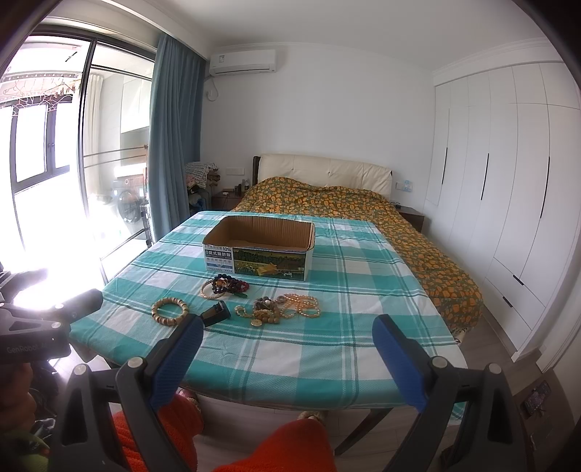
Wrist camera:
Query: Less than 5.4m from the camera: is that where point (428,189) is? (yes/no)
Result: Yes.
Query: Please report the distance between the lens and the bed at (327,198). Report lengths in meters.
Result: Approximately 2.36m.
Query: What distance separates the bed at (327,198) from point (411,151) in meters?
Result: Approximately 1.45m.
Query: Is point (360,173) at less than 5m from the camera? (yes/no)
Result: Yes.
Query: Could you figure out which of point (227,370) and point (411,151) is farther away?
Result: Point (411,151).
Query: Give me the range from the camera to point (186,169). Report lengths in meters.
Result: Approximately 2.47m.
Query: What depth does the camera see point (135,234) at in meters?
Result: Approximately 1.93m.
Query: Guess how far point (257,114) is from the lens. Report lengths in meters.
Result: Approximately 2.43m.
